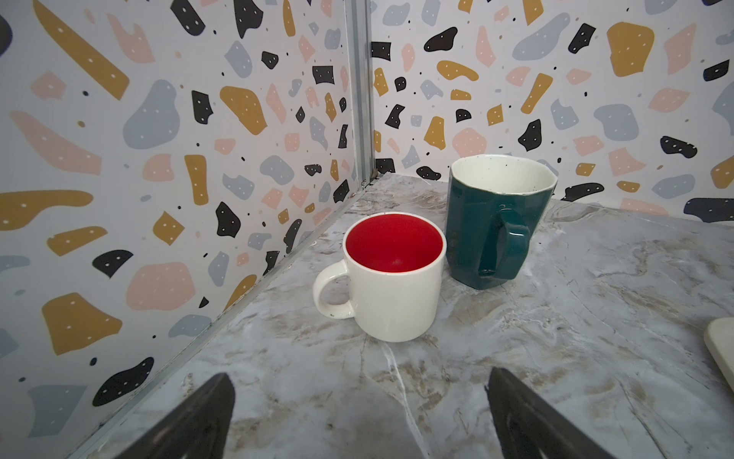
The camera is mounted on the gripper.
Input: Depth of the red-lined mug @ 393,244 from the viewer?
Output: roughly 25.2 centimetres
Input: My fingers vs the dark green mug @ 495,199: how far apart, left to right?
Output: right: 10.3 centimetres
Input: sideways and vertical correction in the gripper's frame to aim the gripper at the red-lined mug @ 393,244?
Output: right: 3.1 centimetres and down: 3.0 centimetres
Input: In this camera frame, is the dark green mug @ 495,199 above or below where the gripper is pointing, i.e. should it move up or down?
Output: up
